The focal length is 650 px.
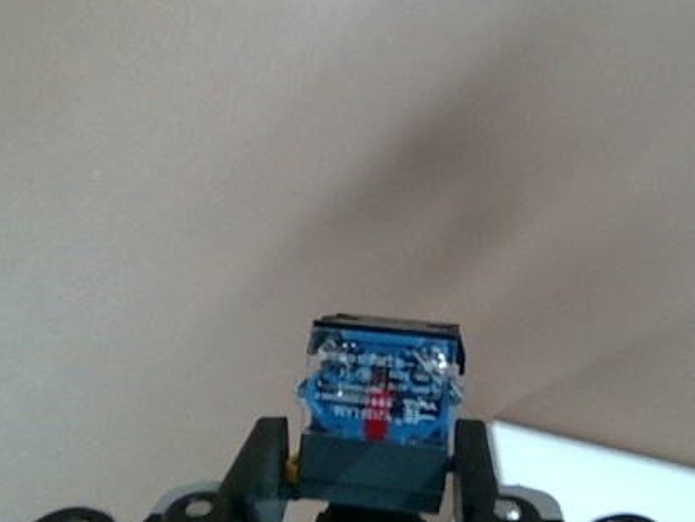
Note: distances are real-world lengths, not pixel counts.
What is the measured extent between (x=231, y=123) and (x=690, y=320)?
34.5cm

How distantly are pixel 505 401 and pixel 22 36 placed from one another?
40.5 centimetres

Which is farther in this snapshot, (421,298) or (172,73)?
(421,298)

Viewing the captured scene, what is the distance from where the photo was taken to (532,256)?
435 mm

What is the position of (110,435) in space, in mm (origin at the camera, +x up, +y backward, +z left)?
(-132, -524, 179)

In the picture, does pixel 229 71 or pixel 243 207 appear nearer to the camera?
pixel 229 71

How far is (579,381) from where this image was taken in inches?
18.62

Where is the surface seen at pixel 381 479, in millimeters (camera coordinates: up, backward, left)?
(-46, -142, -7)

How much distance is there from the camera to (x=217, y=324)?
477mm

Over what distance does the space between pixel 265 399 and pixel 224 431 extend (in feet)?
0.143

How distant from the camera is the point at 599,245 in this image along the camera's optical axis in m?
0.428

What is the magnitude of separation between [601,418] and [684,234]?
0.156m

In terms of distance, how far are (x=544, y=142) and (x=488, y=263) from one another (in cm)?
9.1

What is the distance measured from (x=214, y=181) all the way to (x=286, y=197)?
0.048m

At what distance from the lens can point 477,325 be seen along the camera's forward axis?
46.1cm

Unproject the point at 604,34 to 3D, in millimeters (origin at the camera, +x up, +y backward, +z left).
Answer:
(137, -372, -155)

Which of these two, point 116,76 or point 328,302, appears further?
point 328,302

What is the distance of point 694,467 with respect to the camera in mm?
498

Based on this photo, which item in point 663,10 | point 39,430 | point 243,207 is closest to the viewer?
point 663,10

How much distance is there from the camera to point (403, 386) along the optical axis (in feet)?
0.474

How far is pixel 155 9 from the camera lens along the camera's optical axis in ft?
1.286

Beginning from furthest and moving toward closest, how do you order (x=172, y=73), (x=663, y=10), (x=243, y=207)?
(x=243, y=207), (x=172, y=73), (x=663, y=10)

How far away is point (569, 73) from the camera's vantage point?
38.4cm
